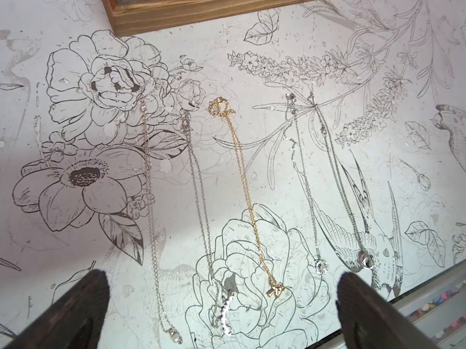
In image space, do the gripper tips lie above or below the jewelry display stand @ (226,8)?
below
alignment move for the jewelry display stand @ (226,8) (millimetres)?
2 mm right; 83 mm up
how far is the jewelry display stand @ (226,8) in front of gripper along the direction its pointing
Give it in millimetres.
around 231 mm
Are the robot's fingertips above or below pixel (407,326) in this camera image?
above
